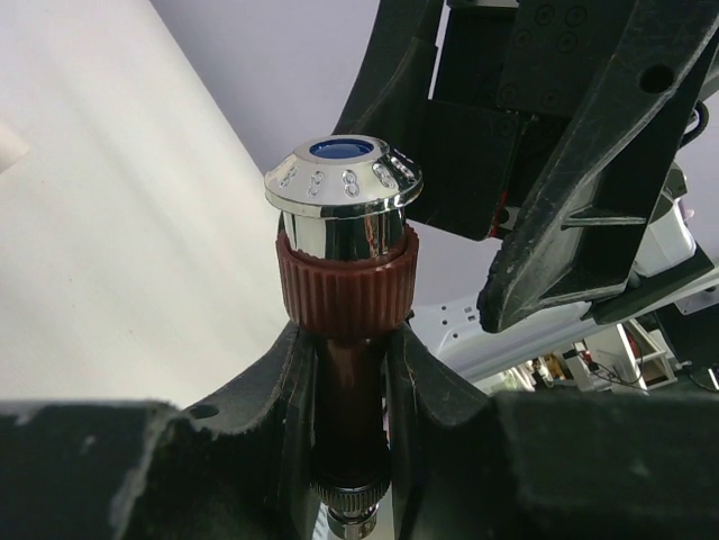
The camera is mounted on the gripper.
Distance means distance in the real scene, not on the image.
Question: Please compute the straight-line distance between the point at 379,376 and the point at 474,91. No need to be exact. Write numbers in words.
Answer: one hundred twenty-two millimetres

Question: The point at 355,266 is how far from the camera? No need to be exact. Write numbers in words.
Answer: one hundred three millimetres

Question: What is the depth value of the point at 474,91? No need to be exact. Write numbers in words.
Answer: one hundred seventy-seven millimetres

Question: Distance, the point at 111,449 to the point at 355,266? No need to be exact. Write numbers in words.
Answer: seventy-five millimetres

Question: depth of the point at 181,334
No need to be exact. Write numbers in words.
Answer: three hundred ninety-seven millimetres

Question: Tell me how far it is between the point at 181,334 and the point at 299,205. No need to be exact. Write numbers in words.
Answer: three hundred forty-four millimetres

Question: Is the point at 642,172 less than 300 millimetres from the camera?
Answer: yes

